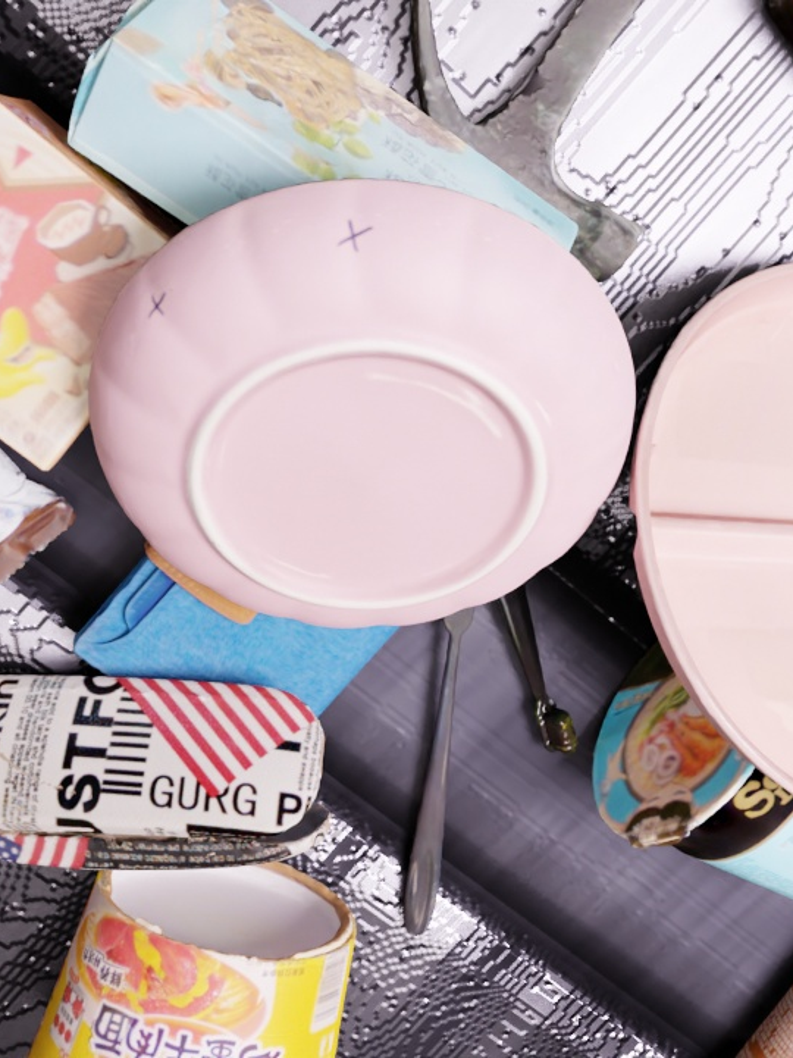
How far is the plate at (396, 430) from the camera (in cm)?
46.7
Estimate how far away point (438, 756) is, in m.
0.60
